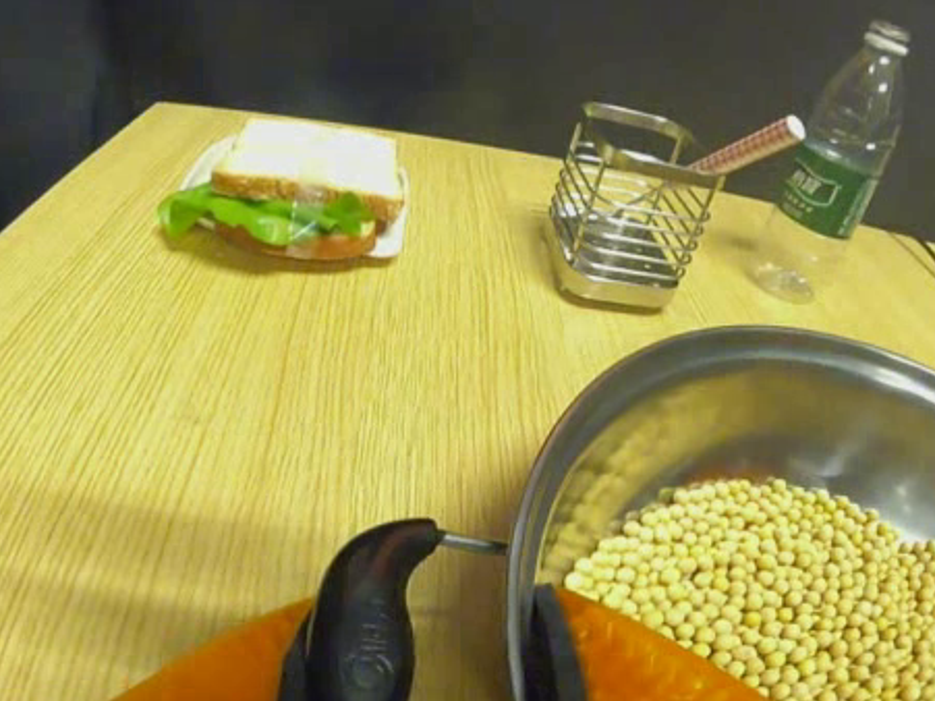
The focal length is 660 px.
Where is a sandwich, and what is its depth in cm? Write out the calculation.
Position in the image: (303, 193)
Opposite edges: (209, 177), (402, 205)
Span in pixels = √((402 - 209)² + (205 - 177)²) = 195 px
Actual span ≈ 10.6 cm
Distance = focal length · actual span / span in pixels = 660 · 10.6 / 195 = 35.9 cm
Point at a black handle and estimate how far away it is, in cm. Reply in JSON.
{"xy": [357, 623], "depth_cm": 10.9}
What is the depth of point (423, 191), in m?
0.478
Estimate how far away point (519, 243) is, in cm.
43.4
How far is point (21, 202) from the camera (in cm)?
71.3
